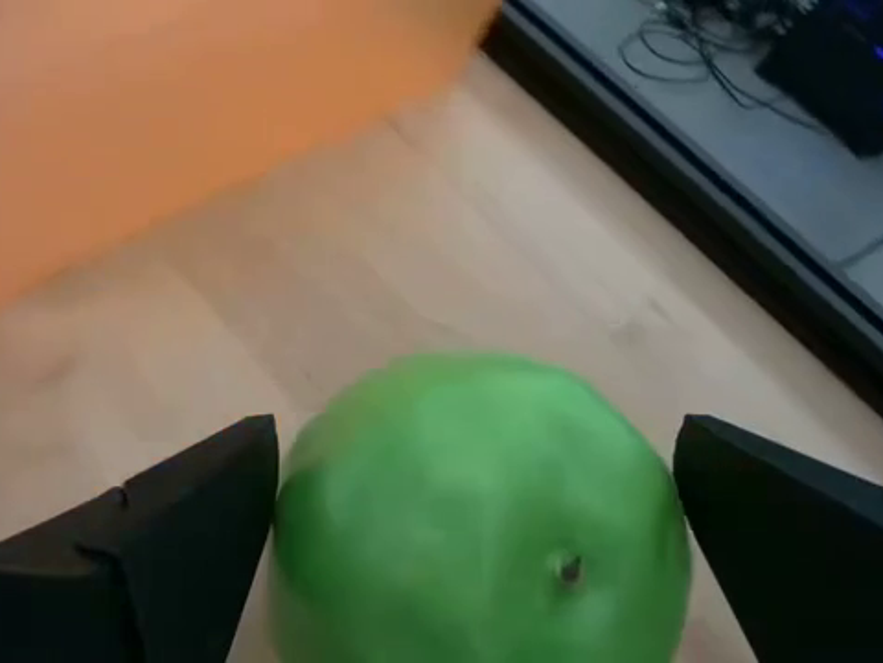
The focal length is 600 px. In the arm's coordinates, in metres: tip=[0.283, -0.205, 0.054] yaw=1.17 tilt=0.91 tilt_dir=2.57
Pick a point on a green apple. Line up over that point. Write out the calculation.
Green apple: pixel (481, 535)
Spot straight below the gripper: (474, 436)
Offset right in the picture ≈ -0.006 m
Offset up in the picture ≈ -0.022 m
Picture right, in the arm's axes = (cos(yaw), sin(yaw)) = (cos(1.17), sin(1.17)) = (0.390, 0.921)
Picture up, in the arm's axes = (-sin(yaw), cos(yaw)) = (-0.921, 0.390)
Move = offset right * picture right + offset up * picture up = -0.006 * (0.390, 0.921) + (-0.022) * (-0.921, 0.390) = (0.018, -0.014) m
New position = tip + move = (0.283, -0.205) + (0.018, -0.014) = (0.301, -0.219) m
Length of the move = sqrt(0.018^2 + (-0.014)^2) = 0.023 m
Already lined up (within 0.02 m)? 0.023 >= 0.02, so no
